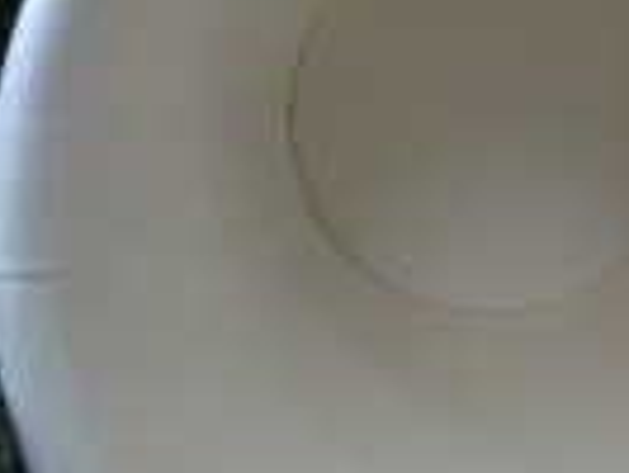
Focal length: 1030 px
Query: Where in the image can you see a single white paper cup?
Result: 489,111
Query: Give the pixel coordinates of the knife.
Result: no knife in this image
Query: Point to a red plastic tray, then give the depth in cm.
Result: not visible
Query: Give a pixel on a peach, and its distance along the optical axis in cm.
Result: not visible
